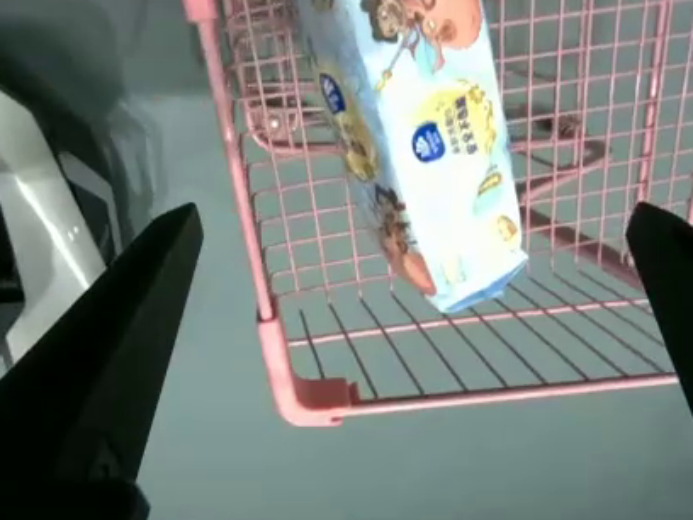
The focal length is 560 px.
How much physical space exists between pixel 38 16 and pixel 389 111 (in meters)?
0.76

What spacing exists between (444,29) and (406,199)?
0.09 meters

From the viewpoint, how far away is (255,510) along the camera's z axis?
1.42 meters

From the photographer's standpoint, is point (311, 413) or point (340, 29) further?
point (311, 413)

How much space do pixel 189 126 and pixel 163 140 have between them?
0.05m

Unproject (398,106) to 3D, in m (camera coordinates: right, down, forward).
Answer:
(0.027, -0.077, 0.277)

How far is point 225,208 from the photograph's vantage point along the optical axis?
998 mm

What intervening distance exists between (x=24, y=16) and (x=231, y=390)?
2.552 feet

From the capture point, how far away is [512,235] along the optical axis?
1.080ft

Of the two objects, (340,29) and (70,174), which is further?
(70,174)

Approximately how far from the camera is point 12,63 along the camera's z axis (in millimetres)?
837

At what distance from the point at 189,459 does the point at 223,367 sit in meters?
0.28

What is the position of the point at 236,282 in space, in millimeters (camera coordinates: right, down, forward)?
(-207, 44, 1076)

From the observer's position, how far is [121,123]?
904 millimetres

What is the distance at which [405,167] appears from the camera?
0.29 meters

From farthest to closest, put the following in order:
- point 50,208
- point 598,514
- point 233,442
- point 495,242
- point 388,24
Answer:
1. point 598,514
2. point 233,442
3. point 50,208
4. point 495,242
5. point 388,24

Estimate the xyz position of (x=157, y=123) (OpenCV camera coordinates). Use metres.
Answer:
(-0.307, -0.223, 0.911)

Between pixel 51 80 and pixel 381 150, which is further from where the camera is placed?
pixel 51 80

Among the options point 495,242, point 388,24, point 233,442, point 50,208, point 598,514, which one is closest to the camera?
point 388,24

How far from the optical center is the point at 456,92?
0.28m

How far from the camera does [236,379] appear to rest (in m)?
1.19

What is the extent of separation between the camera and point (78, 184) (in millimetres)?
746

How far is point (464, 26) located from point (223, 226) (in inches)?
31.42
